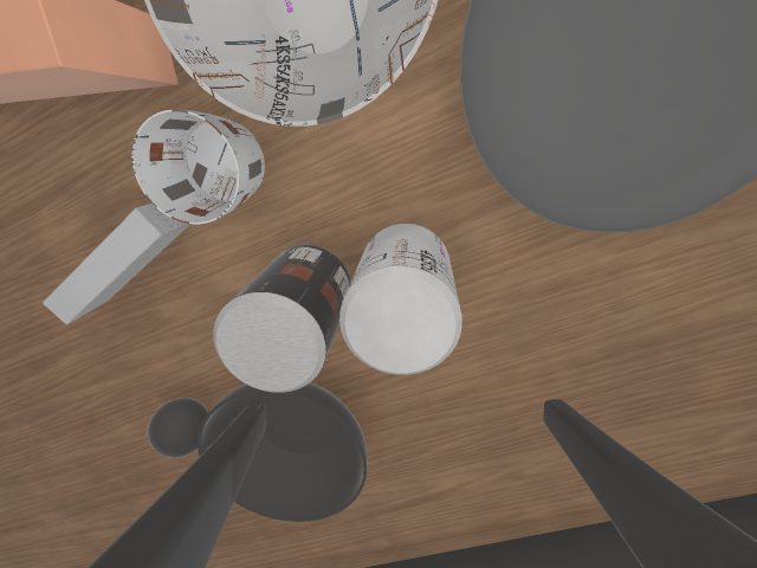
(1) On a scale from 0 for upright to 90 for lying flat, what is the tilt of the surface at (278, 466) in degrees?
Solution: 50 deg.
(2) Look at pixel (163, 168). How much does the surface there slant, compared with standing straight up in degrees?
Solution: 5 deg.
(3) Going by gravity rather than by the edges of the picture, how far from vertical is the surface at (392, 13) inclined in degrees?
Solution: 39 deg.
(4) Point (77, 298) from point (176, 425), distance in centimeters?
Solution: 14 cm.
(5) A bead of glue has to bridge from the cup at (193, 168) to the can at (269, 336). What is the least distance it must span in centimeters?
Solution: 5 cm.
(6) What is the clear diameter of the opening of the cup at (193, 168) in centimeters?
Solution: 7 cm.
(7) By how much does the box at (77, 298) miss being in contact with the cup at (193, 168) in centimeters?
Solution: 2 cm.
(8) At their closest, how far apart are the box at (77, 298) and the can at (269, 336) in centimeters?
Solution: 8 cm.
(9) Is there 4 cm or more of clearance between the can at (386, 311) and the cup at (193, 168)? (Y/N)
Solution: Y.
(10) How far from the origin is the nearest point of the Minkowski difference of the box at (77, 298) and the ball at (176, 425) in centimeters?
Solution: 11 cm.
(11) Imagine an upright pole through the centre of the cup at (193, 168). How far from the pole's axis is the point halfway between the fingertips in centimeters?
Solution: 17 cm.
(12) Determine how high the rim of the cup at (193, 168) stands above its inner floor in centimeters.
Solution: 6 cm.
